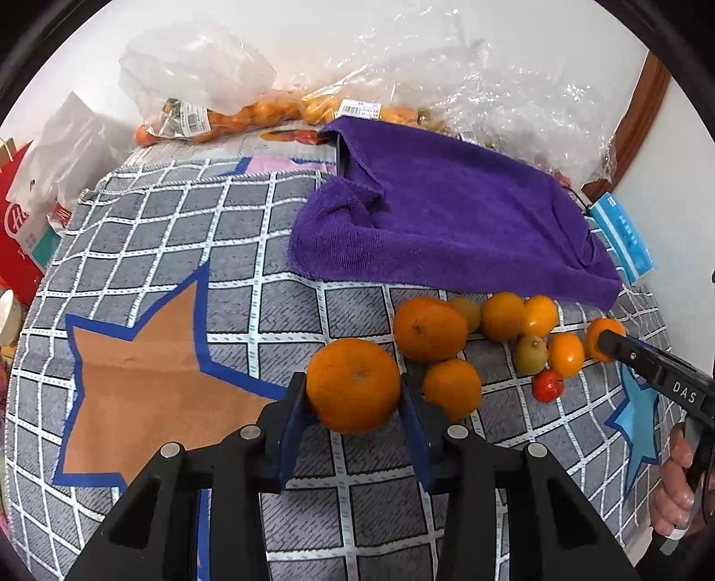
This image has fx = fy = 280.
Q: Does the big orange located at (353,380) measure wider than 2 centimeters across?
A: yes
Q: What distance is there between the grey checked cloth located at (148,250) and the big orange located at (353,380), in centimeters?
A: 18.5 centimeters
